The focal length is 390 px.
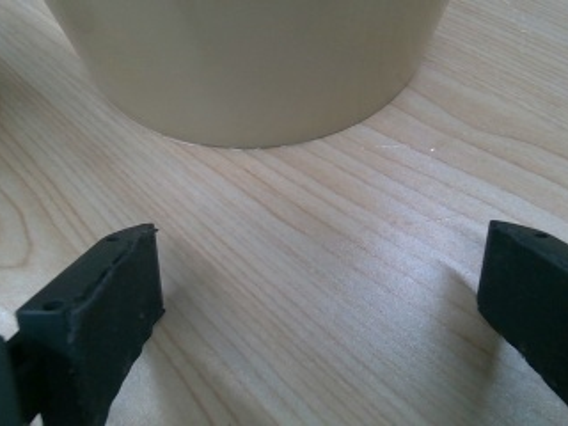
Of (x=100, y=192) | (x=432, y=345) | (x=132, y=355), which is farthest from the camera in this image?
(x=100, y=192)

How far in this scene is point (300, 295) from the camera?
100mm

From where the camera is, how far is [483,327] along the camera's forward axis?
9.6 centimetres

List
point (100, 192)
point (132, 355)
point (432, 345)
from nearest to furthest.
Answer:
point (132, 355)
point (432, 345)
point (100, 192)

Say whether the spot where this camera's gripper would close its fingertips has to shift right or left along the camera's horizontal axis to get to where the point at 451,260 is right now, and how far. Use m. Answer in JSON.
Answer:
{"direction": "right", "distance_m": 0.036}

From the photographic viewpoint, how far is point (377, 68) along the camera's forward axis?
0.111 m

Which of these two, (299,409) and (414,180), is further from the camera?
(414,180)

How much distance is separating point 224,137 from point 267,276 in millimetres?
45

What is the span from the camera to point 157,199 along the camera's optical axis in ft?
0.377

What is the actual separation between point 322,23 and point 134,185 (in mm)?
71

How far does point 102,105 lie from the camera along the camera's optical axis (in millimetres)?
133

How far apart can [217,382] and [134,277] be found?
3.5 cm

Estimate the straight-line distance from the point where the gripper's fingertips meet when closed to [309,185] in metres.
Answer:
0.015

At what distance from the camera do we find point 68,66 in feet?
0.469

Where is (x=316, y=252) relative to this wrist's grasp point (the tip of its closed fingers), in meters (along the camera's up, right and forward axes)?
(-0.005, 0.000, -0.006)

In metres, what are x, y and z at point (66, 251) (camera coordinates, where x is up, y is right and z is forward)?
(-0.011, -0.061, 0.107)

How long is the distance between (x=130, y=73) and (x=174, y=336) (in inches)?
2.80

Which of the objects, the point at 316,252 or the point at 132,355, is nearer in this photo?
the point at 132,355

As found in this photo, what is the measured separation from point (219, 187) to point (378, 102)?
59 mm

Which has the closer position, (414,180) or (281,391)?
(281,391)

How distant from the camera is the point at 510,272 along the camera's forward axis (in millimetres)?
76

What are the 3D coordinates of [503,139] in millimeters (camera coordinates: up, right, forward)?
(24, 71, 124)

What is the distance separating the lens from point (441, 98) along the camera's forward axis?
13.3cm

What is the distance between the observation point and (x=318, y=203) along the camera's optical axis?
11.4 cm

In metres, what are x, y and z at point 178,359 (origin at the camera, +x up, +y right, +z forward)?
(-0.035, -0.026, 0.093)

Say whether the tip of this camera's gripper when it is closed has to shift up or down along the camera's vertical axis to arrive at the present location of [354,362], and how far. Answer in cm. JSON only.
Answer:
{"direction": "down", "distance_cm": 3.0}

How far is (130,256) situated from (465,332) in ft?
0.264
